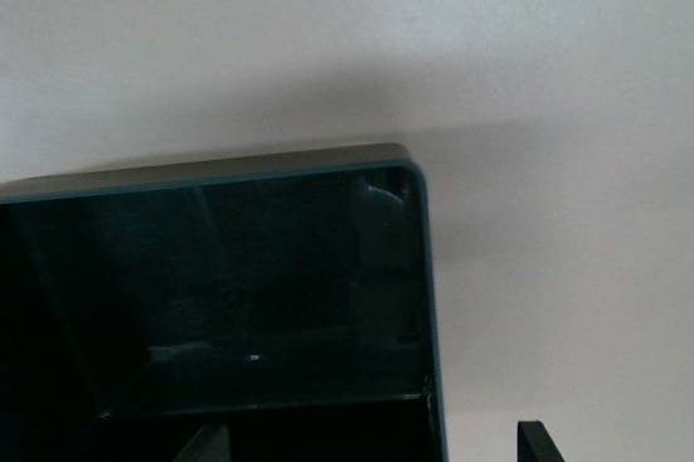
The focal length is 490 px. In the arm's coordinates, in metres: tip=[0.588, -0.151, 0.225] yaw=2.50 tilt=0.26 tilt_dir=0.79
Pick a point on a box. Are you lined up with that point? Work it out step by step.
Box: at (250, 295)
Going straight down, the gripper lands at: (398, 228)
Offset right in the picture ≈ -0.120 m
Offset up in the picture ≈ -0.056 m
Picture right, in the arm's axes = (cos(yaw), sin(yaw)) = (cos(2.50), sin(2.50)) = (-0.801, 0.598)
Picture up, in the arm's axes = (-sin(yaw), cos(yaw)) = (-0.598, -0.801)
Move = offset right · picture right + offset up · picture up = -0.120 · (-0.801, 0.598) + (-0.056) · (-0.598, -0.801) = (0.130, -0.027) m
Target = tip + move = (0.588, -0.151) + (0.130, -0.027) = (0.718, -0.178) m
Distance to move = √(0.130² + (-0.027)²) = 0.133 m
Lined up (within 0.02 m)? 0.133 ≥ 0.02, so no
